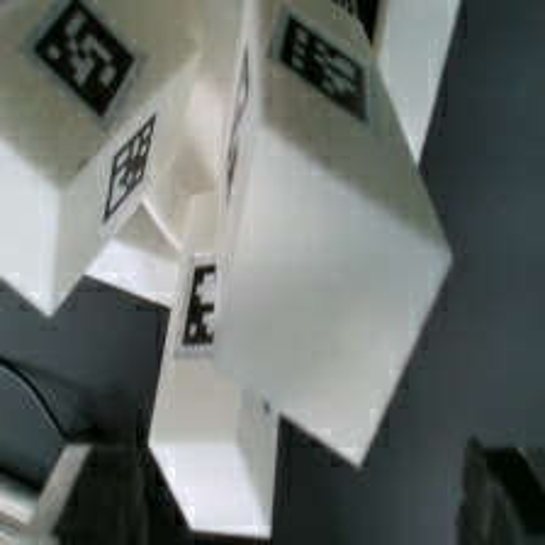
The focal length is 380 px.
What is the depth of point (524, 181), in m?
0.170
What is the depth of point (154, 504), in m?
0.378
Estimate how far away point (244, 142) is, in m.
0.078
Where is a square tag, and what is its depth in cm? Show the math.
Location: (81, 52)
Endpoints: (63, 85), (116, 32)
Size in pixels = √((116 - 63)² + (85 - 32)²) = 75 px
Physical size ≈ 2.1 cm
Distance = focal length · physical size / size in pixels = 380 · 2.1 / 75 = 10.6 cm
